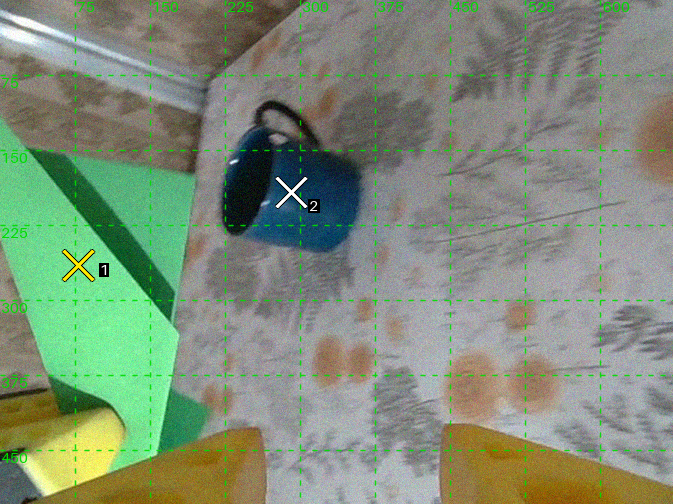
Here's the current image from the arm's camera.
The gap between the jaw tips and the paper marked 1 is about 15.3cm.
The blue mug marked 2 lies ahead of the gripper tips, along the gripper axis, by 31.8cm.
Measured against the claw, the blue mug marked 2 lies left.
